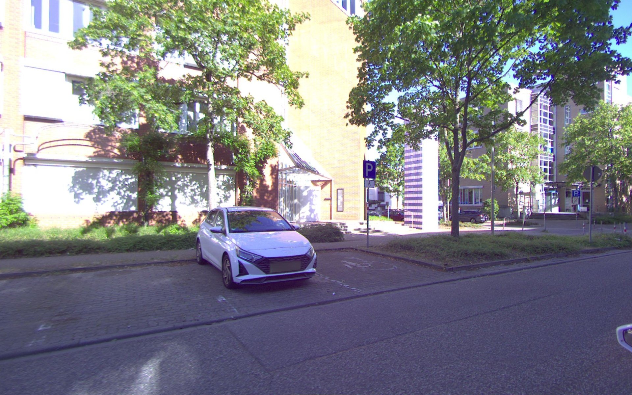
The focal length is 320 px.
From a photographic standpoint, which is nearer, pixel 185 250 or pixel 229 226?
pixel 229 226

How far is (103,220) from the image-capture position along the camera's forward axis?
14305 mm

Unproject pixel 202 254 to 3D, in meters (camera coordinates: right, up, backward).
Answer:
(-2.70, -1.24, -7.58)

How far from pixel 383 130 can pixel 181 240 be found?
8.03 meters

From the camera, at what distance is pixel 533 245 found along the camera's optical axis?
34.6 feet

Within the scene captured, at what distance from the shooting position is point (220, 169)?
1701 cm

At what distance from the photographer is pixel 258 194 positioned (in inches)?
704

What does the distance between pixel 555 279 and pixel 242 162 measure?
13446mm

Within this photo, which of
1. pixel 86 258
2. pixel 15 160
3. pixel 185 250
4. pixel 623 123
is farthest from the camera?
pixel 623 123

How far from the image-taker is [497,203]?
4238 cm

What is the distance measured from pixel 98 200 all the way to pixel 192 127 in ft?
17.0

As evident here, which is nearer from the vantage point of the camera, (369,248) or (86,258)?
(86,258)

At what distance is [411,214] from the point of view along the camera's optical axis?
2316 cm

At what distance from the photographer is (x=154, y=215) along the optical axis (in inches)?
605

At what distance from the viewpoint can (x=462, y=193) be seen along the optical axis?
1843 inches

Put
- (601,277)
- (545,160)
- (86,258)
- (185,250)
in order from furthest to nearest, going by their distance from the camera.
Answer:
(545,160) > (185,250) > (86,258) > (601,277)

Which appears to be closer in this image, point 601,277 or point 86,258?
point 601,277

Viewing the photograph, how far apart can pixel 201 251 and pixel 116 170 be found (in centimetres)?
974

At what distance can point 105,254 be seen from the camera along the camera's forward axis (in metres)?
8.98

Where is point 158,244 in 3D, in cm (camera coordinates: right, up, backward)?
(-529, -141, -1074)

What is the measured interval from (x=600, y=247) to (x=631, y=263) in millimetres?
4147

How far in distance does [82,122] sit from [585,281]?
1723 cm

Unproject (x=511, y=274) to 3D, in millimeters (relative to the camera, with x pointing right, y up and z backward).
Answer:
(4485, -1661, -7540)
